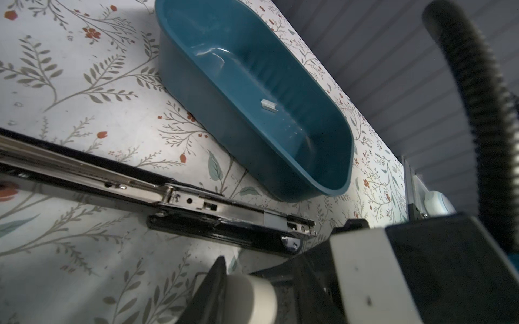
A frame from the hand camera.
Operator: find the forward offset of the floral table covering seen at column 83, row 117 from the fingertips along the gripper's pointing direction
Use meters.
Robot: roughly 0.081 m
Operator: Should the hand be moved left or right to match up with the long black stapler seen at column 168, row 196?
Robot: left
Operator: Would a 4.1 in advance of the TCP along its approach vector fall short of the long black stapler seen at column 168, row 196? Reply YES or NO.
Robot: NO
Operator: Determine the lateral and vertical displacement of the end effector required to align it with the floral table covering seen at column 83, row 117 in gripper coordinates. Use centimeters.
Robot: left: 13.5 cm / up: 5.3 cm
